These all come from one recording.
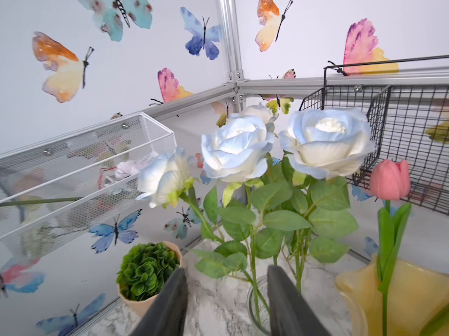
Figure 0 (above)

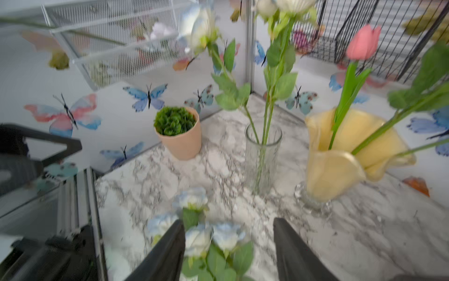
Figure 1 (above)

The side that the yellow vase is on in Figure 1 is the right.
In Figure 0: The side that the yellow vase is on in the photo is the right.
